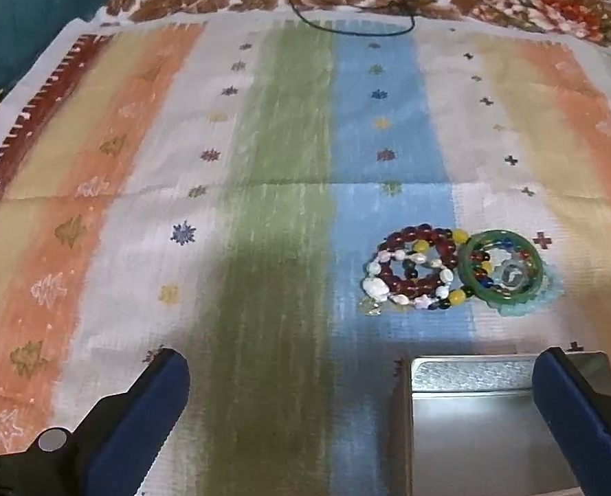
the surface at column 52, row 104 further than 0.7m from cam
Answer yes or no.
No
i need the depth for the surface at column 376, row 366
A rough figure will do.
Approx. 0.30m
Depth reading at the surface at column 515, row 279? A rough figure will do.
Approx. 0.33m
